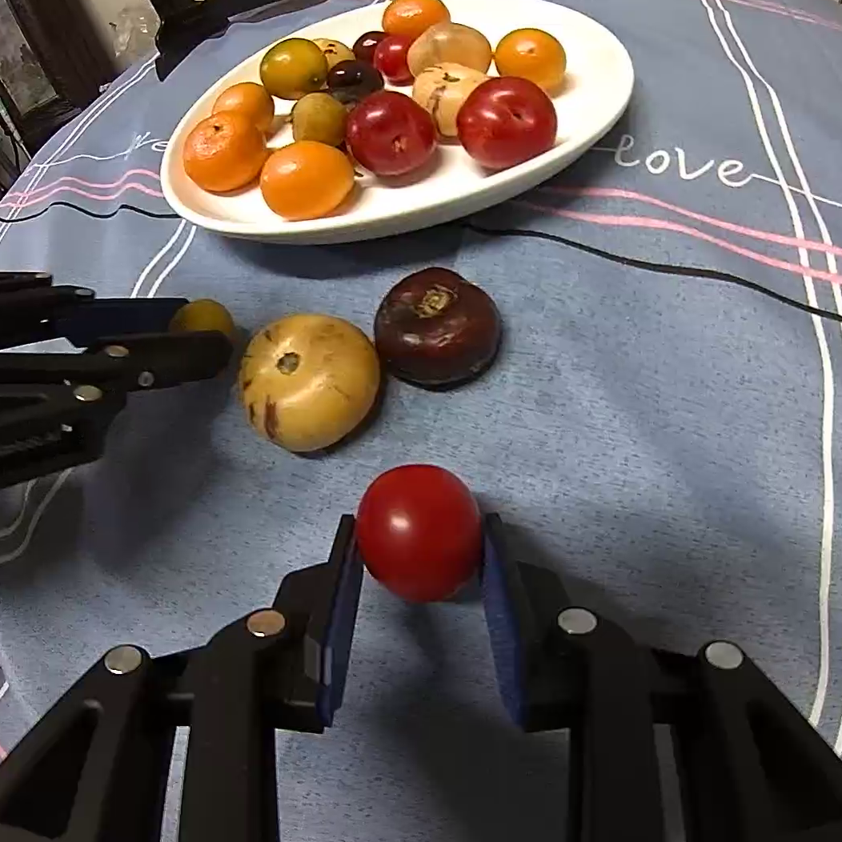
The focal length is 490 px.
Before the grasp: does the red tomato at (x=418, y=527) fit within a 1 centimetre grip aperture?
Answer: Nope
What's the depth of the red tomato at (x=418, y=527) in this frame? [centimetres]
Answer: Depth: 10.2 centimetres.
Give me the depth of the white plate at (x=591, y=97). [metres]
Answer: Somewhere near 0.191 metres.
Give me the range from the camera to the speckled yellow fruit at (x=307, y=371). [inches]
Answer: 5.5 inches from the camera.
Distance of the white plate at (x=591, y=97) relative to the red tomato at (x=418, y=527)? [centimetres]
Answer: Close to 21.0 centimetres.
